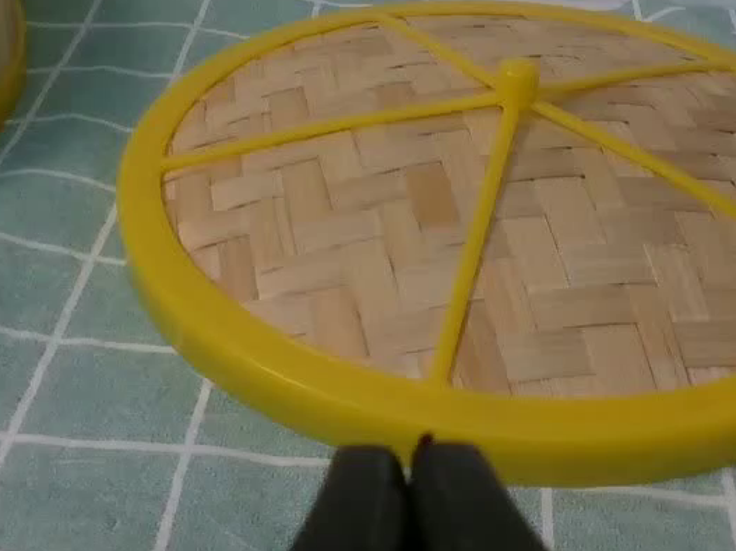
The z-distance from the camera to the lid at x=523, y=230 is 0.367 m.
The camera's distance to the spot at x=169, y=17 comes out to 0.537 m.
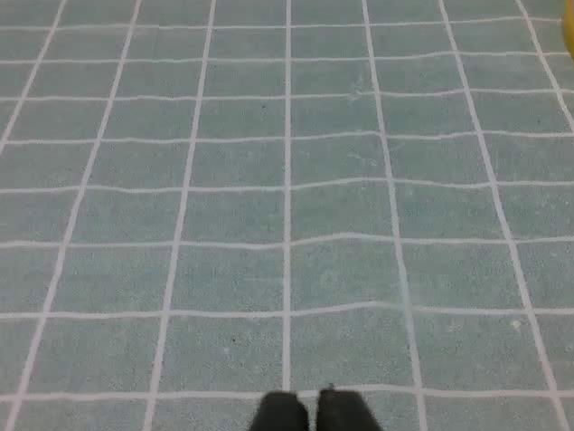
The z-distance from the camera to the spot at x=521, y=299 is 0.320 m.
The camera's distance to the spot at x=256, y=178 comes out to 0.383 m.
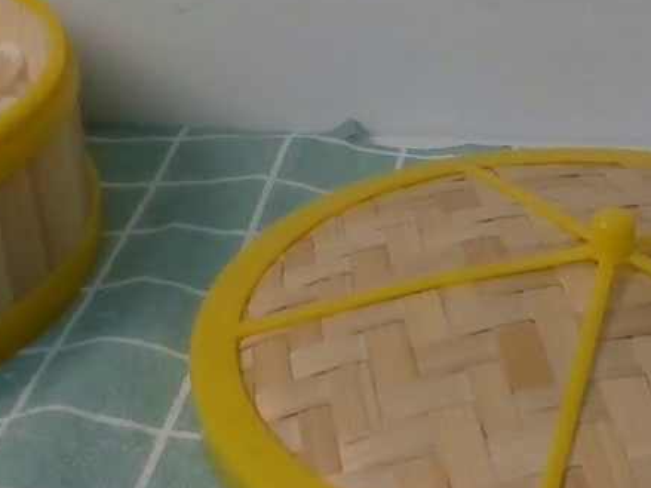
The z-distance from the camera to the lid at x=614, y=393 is 0.359 m.
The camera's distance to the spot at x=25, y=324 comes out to 0.447 m.
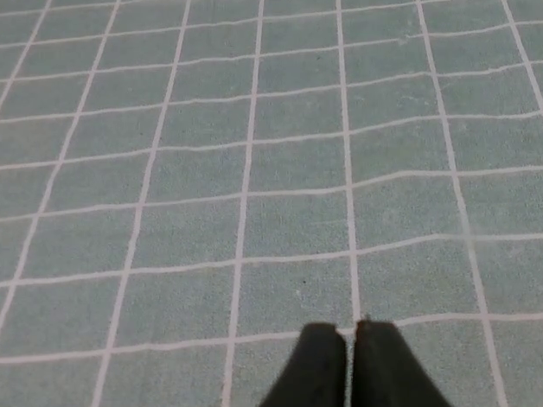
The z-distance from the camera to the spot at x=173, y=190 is 0.364 m.
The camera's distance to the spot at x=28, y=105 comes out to 0.437 m.
